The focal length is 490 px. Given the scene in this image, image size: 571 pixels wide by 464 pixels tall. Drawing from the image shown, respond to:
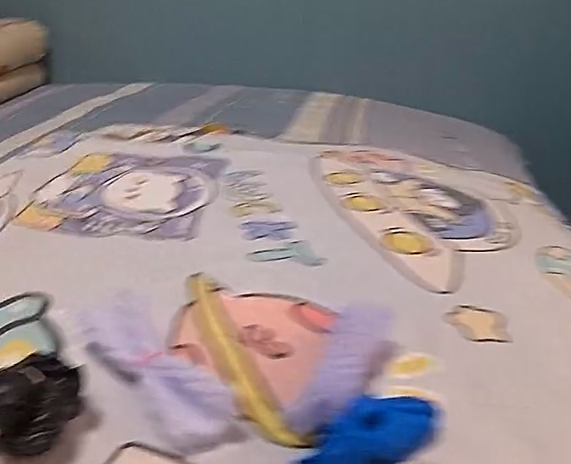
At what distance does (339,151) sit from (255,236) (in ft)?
1.479

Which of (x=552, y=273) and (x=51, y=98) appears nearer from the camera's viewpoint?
(x=552, y=273)

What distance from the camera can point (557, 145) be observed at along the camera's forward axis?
147.3 centimetres

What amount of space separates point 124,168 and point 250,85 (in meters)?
1.072

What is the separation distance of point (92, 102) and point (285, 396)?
135.7 cm

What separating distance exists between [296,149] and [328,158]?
12.7cm

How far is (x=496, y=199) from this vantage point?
0.656 meters

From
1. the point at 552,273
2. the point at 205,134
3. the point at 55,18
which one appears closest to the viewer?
the point at 552,273

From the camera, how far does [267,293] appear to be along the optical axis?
44.1 cm

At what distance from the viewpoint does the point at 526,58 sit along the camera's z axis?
1.395 metres

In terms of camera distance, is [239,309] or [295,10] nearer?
[239,309]

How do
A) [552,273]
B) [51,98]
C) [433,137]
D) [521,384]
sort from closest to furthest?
1. [521,384]
2. [552,273]
3. [433,137]
4. [51,98]

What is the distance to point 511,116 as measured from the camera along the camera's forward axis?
148.7cm

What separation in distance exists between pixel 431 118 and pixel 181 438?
1348 millimetres

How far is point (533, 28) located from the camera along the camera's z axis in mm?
1347

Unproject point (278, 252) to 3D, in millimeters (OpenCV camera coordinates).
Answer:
(-7, 21, 508)

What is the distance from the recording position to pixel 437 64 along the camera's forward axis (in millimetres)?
1492

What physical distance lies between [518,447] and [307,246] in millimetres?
301

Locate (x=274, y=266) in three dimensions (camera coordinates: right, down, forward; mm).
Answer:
(-11, 34, 483)

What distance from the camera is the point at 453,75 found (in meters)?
1.493

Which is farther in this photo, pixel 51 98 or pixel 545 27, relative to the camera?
pixel 51 98

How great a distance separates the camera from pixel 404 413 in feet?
0.922

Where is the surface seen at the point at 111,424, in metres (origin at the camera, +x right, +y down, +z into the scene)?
(-0.116, 0.121, 0.291)
